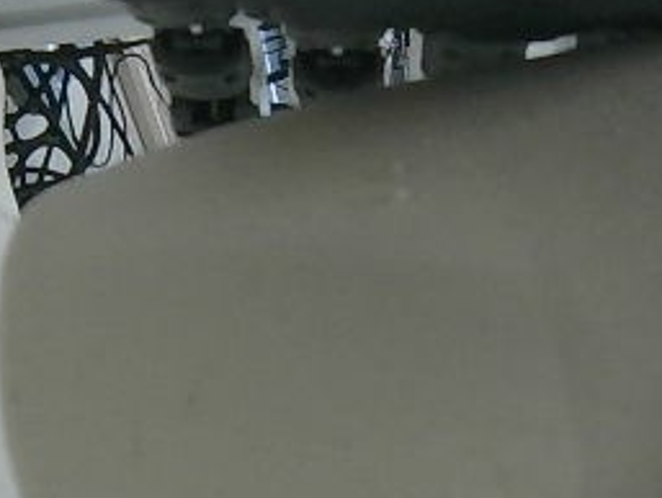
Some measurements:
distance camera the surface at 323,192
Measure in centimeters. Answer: 11.3 centimeters, roughly.
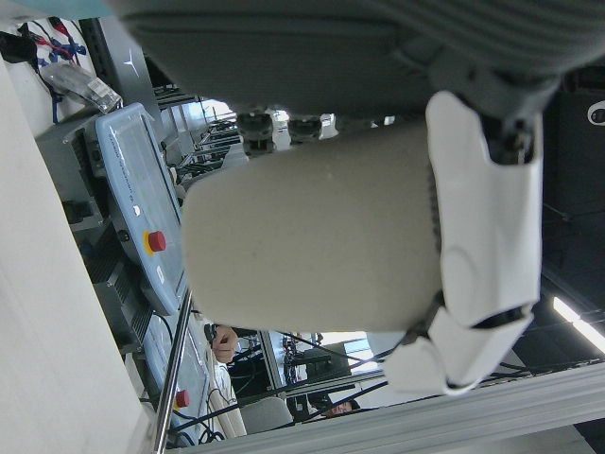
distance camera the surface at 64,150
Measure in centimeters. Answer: 52.3 centimeters, roughly.
